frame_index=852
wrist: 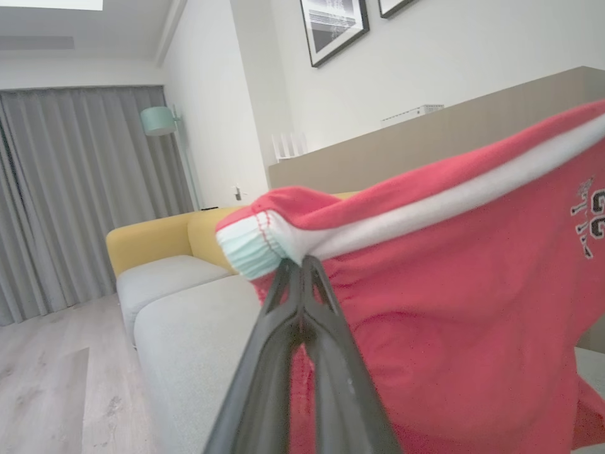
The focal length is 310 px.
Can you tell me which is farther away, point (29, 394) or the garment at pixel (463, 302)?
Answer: Point (29, 394) lies farther out.
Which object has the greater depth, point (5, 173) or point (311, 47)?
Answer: Point (5, 173) is farther.
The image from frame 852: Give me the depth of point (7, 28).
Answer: Maybe 2.27 m.
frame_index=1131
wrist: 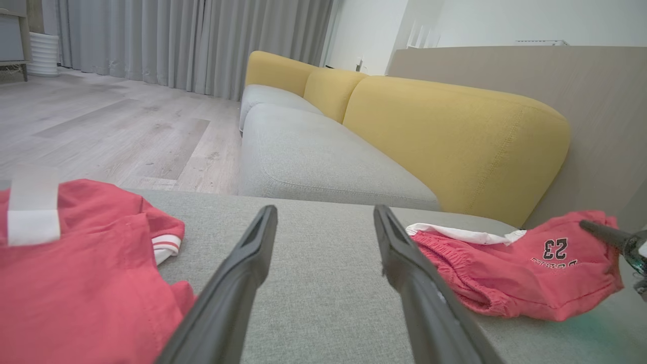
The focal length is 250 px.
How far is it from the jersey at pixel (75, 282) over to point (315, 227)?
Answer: Around 0.24 m, point to point.
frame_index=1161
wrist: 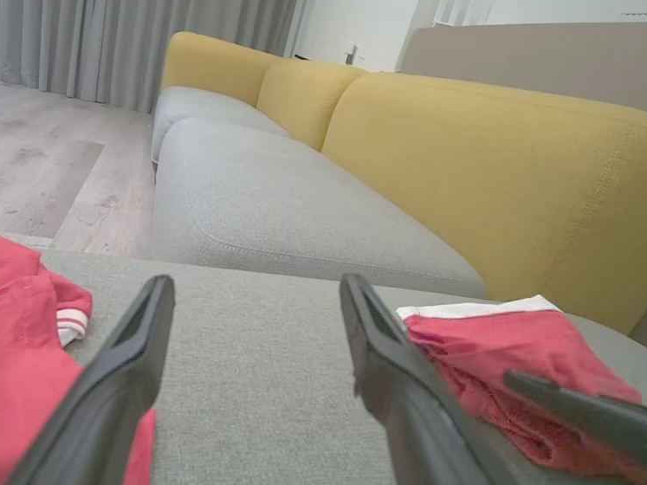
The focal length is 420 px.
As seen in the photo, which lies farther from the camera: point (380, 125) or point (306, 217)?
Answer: Looks like point (380, 125).
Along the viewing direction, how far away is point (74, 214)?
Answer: That's 1.23 m.
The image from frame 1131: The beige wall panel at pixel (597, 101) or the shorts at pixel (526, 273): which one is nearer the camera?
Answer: Should be the shorts.
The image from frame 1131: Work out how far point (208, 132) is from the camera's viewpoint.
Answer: Maybe 1.80 m.
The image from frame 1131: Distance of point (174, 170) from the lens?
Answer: Depth: 1.15 m.
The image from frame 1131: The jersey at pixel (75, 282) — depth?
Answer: Around 0.14 m.
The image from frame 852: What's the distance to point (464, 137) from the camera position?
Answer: Estimated at 0.91 m.
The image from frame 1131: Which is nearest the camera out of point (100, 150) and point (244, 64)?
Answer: That's point (100, 150).
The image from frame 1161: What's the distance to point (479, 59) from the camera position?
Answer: Close to 1.49 m.
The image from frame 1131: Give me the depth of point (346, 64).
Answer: About 2.43 m.
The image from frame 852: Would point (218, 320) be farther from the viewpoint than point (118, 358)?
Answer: nope
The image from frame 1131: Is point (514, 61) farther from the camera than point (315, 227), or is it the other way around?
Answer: Point (514, 61) is further.
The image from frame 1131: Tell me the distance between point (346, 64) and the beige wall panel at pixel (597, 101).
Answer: About 2.09 m, straight-line.
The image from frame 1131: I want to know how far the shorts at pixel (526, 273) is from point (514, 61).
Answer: Around 1.07 m.
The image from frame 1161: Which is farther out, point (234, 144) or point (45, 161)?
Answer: That would be point (45, 161).
